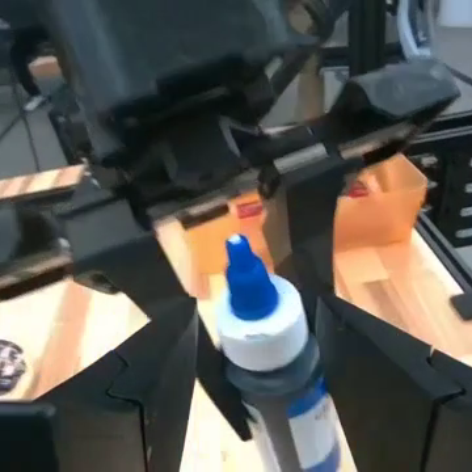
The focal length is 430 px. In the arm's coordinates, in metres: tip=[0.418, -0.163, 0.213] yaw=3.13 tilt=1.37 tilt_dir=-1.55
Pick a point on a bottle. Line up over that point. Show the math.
Bottle: pixel (268, 342)
Where the gripper would land: (268, 353)
Error right in the image ≈ 0.000 m
Error up in the image ≈ 0.001 m
Image right, in the arm's axes = (cos(yaw), sin(yaw)) = (cos(3.13), sin(3.13)) = (-1.000, 0.012)
Image up, in the arm's axes = (-sin(yaw), cos(yaw)) = (-0.012, -1.000)
Move = error right × image right + error up × image up = 0.000 × (-1.000, 0.012) + 0.001 × (-0.012, -1.000) = (0.000, -0.001) m
New position = tip + move = (0.418, -0.163) + (0.000, -0.001) = (0.418, -0.164) m
Length of the move = √(0.000² + (-0.001)²) = 0.001 m
Lined up before moving (within 0.02 m)? 0.001 < 0.02, so yes
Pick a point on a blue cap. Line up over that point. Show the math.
Blue cap: pixel (253, 295)
Where the gripper would land: (268, 353)
Error right in the image ≈ -0.002 m
Error up in the image ≈ 0.007 m
Image right, in the arm's axes = (cos(yaw), sin(yaw)) = (cos(3.13), sin(3.13)) = (-1.000, 0.012)
Image up, in the arm's axes = (-sin(yaw), cos(yaw)) = (-0.012, -1.000)
Move = error right × image right + error up × image up = -0.002 × (-1.000, 0.012) + 0.007 × (-0.012, -1.000) = (0.002, -0.007) m
New position = tip + move = (0.418, -0.163) + (0.002, -0.007) = (0.420, -0.170) m
Length of the move = √(0.002² + (-0.007)²) = 0.007 m
Lined up before moving (within 0.02 m)? 0.007 < 0.02, so yes
